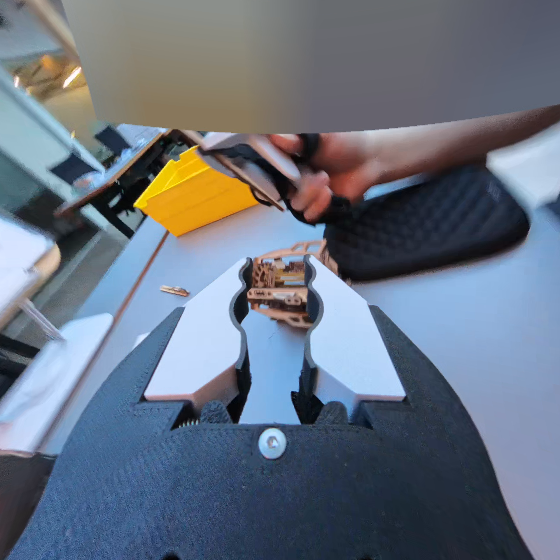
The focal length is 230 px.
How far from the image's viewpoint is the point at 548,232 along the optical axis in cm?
19.9

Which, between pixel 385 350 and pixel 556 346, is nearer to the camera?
pixel 385 350

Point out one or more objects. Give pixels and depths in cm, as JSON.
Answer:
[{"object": "partly built wooden model", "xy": [280, 292], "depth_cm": 19.7}, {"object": "grey table", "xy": [439, 348], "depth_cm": 18.3}, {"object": "yellow bin", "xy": [194, 197], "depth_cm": 45.0}, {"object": "black quilted bag", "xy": [424, 224], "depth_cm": 23.9}]

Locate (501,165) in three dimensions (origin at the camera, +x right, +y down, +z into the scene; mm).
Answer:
(249, -129, 264)

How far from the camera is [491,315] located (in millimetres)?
181

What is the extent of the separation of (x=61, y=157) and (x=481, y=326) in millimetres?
5865

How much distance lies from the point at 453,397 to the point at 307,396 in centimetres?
15.4

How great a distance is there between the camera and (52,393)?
35.4 cm

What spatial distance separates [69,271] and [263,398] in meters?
4.478

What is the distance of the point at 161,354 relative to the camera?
7.5cm

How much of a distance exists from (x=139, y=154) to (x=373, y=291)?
106.92 inches

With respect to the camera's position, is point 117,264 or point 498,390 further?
point 117,264

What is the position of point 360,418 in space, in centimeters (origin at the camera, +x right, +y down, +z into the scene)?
(2.2, 3.7, 6.3)

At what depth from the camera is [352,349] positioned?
0.248 feet

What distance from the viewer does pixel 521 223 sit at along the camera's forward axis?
19.8 centimetres

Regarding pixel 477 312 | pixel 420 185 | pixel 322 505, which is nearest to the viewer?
pixel 322 505

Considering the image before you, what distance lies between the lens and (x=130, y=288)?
1.558 ft

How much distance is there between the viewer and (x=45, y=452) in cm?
28.9
